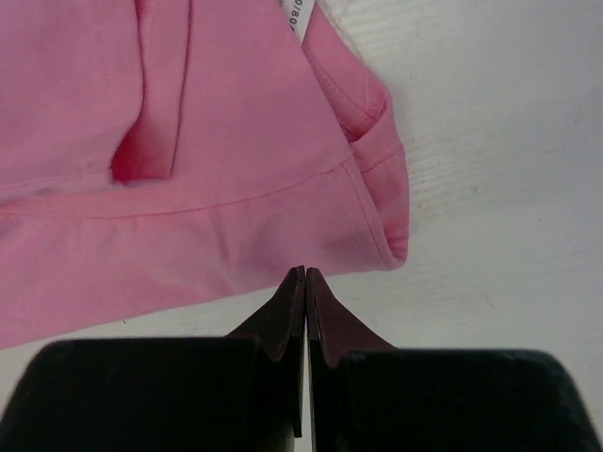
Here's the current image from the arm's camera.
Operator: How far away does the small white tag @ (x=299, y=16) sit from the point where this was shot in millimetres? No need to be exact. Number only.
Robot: 153
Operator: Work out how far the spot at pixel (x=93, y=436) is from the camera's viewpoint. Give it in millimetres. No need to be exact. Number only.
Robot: 29
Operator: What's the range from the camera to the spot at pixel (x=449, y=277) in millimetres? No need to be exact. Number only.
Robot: 202
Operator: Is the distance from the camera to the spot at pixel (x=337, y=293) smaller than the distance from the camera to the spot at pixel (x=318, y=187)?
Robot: nope
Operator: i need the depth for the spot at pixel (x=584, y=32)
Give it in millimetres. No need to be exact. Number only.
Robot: 158
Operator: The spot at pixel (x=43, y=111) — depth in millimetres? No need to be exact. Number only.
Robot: 167
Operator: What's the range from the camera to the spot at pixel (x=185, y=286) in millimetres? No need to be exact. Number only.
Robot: 200
